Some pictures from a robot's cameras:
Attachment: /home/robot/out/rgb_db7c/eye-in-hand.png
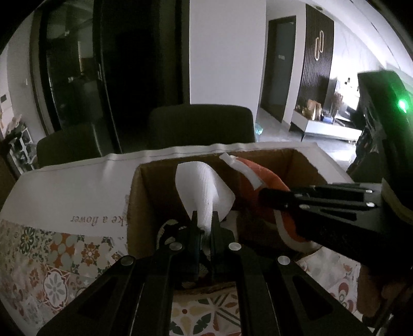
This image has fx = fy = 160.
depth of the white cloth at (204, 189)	14 cm
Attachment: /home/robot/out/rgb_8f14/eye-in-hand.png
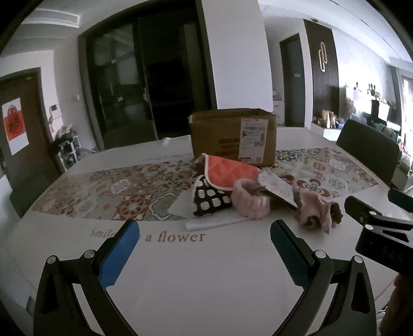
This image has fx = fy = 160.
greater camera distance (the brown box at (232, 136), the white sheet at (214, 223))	the brown box
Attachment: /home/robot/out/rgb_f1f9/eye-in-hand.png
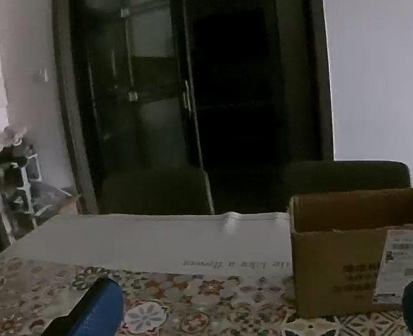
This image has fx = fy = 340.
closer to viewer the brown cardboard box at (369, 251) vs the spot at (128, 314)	the brown cardboard box at (369, 251)
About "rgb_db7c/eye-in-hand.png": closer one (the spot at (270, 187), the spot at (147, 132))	the spot at (270, 187)
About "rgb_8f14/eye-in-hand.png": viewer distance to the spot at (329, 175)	36 cm
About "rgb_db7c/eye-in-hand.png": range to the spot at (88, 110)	112 cm
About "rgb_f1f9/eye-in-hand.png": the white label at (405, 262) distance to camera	41 cm
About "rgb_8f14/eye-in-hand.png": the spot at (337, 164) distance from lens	41 cm
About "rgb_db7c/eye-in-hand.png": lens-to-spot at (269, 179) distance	15 cm
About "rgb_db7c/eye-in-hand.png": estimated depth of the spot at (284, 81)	227 cm
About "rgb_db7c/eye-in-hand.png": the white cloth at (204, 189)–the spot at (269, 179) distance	7 cm
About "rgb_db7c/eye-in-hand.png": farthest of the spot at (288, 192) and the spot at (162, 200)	the spot at (162, 200)
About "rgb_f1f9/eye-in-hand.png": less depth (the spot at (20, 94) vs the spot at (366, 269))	the spot at (366, 269)
